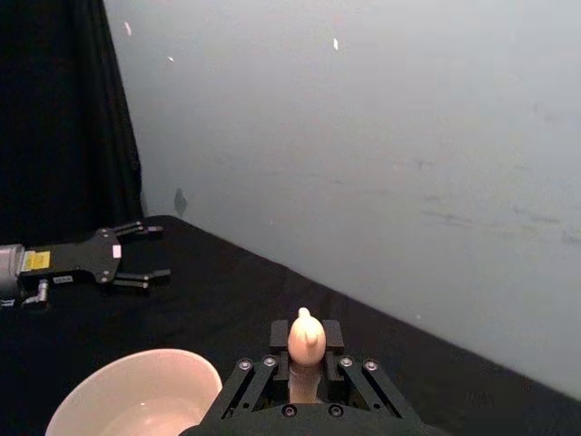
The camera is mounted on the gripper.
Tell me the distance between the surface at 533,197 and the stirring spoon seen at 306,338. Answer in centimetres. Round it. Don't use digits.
Thirty-two centimetres.

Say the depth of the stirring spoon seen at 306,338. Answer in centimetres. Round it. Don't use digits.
Fourteen centimetres.

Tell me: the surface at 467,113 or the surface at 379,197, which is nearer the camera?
The surface at 467,113.

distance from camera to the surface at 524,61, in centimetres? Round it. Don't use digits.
Thirty-two centimetres.

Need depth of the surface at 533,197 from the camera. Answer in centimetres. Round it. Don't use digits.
Thirty-five centimetres.

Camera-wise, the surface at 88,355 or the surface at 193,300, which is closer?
The surface at 88,355.

